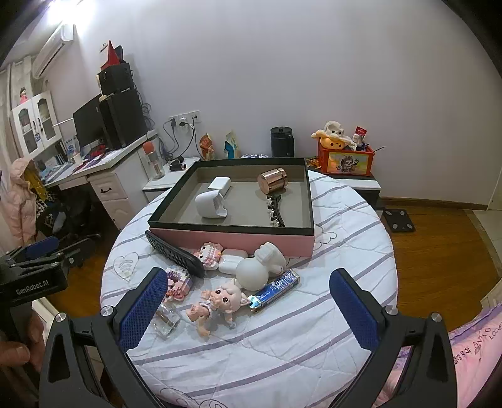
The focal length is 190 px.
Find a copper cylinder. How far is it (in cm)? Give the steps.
Position in the image: (272, 182)
Opposite edges: (269, 170), (276, 189)
Apparent size = √((276 − 269)² + (189 − 170)²) = 20 px
True size ≈ 4.3 cm
Depth = focal length × true size / apparent size = 190 × 4.3 / 20 = 40.9 cm
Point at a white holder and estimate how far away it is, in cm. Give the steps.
Position in the image: (210, 204)
Opposite edges: (206, 191), (214, 218)
Apparent size = √((214 − 206)² + (218 − 191)²) = 28 px
True size ≈ 5.2 cm
Depth = focal length × true size / apparent size = 190 × 5.2 / 28 = 35.3 cm
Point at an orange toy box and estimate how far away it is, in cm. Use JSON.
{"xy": [345, 160], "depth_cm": 96.9}
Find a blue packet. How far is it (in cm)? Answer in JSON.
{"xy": [274, 290], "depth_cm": 24.0}
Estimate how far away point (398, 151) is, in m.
1.05
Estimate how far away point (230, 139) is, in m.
1.14
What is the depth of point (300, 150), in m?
1.22
